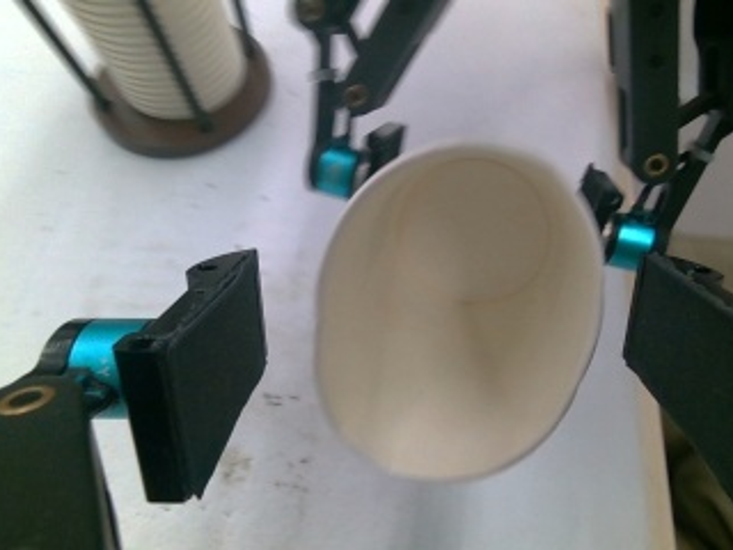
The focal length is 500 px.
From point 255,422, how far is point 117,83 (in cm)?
20.5

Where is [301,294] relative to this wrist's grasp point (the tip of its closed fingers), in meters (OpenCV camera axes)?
(-0.050, 0.002, 0.138)

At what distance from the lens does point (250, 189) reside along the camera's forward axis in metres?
0.282

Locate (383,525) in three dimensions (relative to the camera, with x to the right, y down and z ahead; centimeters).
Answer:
(0.7, 10.2, 20.1)

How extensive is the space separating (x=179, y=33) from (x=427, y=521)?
253 millimetres

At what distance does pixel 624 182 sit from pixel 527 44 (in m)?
0.120

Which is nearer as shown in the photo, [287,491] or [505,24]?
[287,491]

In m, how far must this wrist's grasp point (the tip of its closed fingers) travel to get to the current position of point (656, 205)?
0.070

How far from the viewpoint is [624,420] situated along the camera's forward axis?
0.695 ft

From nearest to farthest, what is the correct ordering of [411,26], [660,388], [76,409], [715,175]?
[76,409] → [660,388] → [411,26] → [715,175]

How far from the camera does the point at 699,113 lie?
0.375 feet

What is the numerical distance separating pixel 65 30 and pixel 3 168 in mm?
119

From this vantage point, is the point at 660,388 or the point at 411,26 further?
the point at 411,26

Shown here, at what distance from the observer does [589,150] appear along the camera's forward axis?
0.279m

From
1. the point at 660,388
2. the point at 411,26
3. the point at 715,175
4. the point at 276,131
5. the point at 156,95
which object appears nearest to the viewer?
the point at 660,388

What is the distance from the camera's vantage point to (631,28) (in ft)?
0.347

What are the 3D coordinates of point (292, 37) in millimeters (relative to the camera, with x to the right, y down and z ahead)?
(-49, -159, 337)

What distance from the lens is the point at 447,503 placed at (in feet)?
0.666

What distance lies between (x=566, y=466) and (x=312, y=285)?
14.3 centimetres

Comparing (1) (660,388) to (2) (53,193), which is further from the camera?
(2) (53,193)

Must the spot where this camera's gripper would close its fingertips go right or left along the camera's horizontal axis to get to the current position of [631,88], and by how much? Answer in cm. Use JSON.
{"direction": "right", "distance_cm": 4.3}

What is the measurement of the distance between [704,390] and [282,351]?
18.7 cm

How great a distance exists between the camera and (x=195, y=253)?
266 millimetres

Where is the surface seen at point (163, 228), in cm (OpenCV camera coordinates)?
(-10.8, -2.5, 27.5)

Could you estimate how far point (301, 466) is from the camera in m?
0.214

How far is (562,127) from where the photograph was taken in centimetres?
28.9

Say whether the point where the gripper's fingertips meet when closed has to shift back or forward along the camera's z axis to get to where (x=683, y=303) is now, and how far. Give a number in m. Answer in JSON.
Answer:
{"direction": "back", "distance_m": 0.028}
